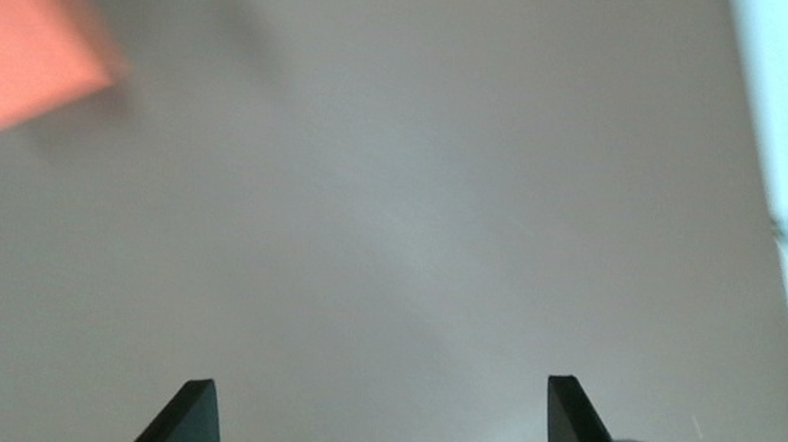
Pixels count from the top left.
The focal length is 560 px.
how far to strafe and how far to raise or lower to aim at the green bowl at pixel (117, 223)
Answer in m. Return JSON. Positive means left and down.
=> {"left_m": null, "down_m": null}
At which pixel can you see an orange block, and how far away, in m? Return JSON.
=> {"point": [26, 36], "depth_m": 0.265}
